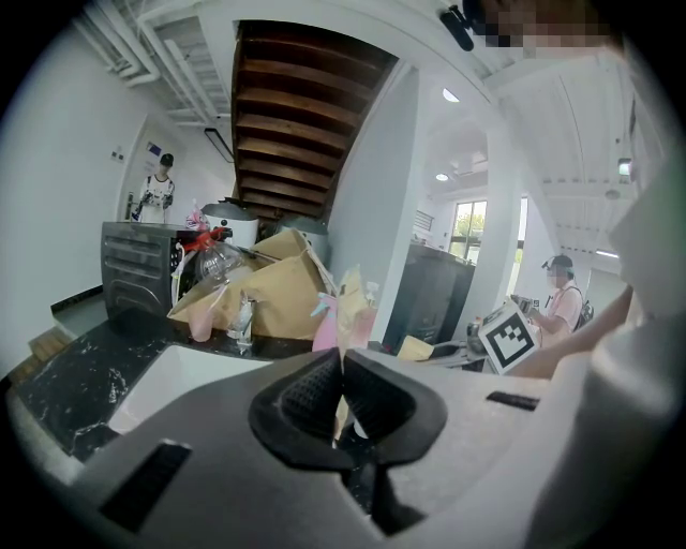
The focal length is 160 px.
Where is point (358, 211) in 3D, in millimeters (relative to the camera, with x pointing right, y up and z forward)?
(154, 560, 1456)

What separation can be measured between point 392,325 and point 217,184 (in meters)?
3.597

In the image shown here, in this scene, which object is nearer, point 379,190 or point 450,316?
point 379,190

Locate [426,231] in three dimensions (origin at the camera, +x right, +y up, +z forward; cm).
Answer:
(85.7, 41.2, 151.4)

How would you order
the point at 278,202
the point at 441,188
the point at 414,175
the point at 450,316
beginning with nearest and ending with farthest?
the point at 414,175 < the point at 450,316 < the point at 441,188 < the point at 278,202

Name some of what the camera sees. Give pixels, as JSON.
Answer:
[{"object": "paper-wrapped toothbrush", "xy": [351, 300]}]

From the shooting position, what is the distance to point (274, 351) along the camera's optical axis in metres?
0.455

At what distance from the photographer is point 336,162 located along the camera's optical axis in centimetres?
174.6

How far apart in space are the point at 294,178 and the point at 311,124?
696 millimetres

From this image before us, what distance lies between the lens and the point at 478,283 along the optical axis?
42.26 inches

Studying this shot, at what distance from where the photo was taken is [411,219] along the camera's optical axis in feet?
2.706

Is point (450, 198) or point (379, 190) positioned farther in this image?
point (450, 198)

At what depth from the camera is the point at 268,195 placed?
2182 millimetres

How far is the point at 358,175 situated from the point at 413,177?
1022 mm

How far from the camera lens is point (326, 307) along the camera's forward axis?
0.470m

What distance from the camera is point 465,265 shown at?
112.7cm

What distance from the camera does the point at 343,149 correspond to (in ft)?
4.997

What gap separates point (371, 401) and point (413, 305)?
1077mm
